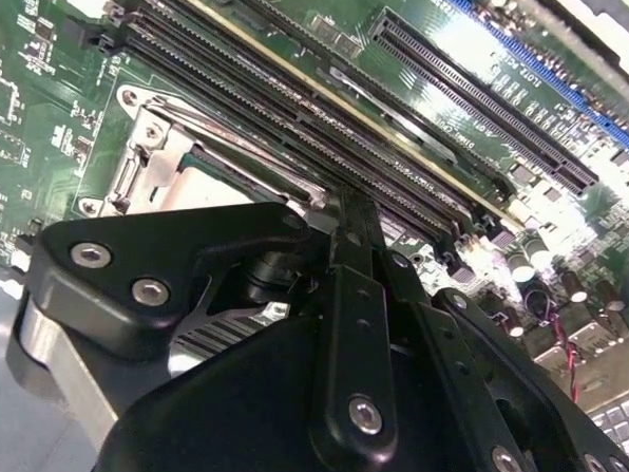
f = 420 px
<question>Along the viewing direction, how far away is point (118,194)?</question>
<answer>Approximately 16.7 cm.</answer>
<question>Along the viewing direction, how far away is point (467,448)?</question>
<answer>Approximately 6.5 cm.</answer>
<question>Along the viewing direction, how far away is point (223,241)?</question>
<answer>Approximately 9.3 cm.</answer>
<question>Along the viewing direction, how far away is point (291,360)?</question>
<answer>Approximately 7.5 cm.</answer>
